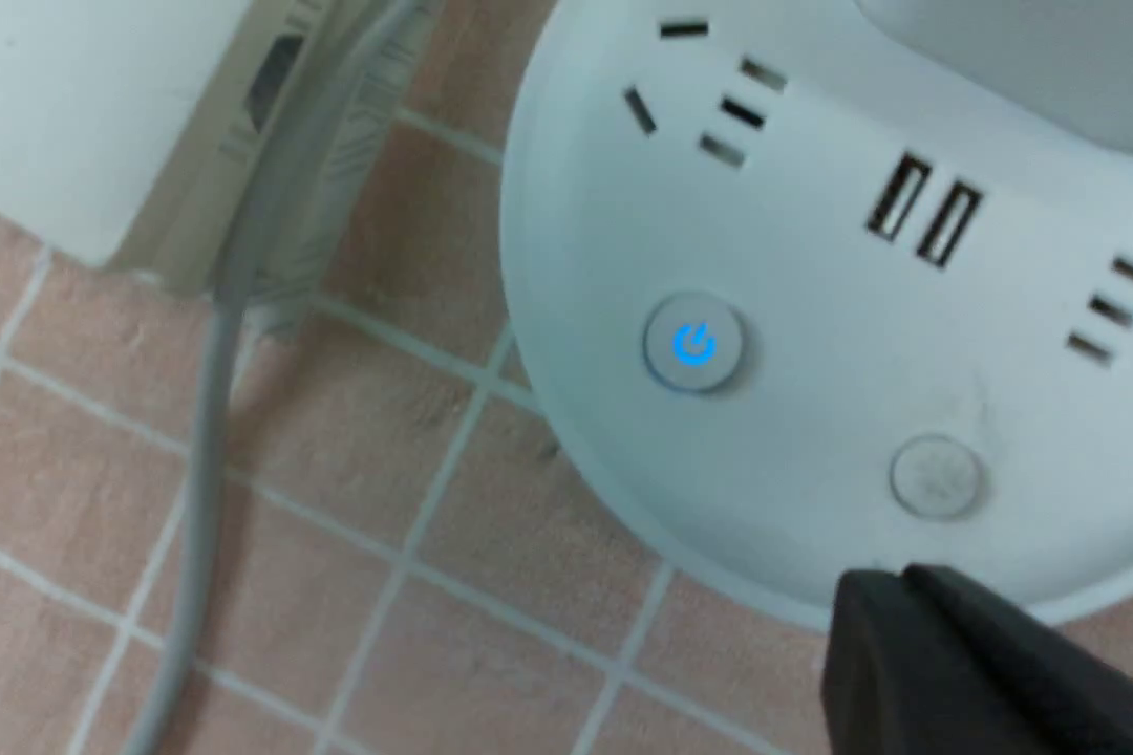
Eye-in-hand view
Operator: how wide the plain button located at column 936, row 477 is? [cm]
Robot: 1.6cm.
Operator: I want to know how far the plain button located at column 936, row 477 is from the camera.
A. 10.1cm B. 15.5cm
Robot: B.
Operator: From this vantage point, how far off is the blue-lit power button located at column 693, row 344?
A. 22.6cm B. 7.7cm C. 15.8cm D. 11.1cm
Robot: C.
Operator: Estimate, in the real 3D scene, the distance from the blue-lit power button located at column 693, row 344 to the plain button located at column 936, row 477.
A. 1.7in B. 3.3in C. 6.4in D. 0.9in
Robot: A.
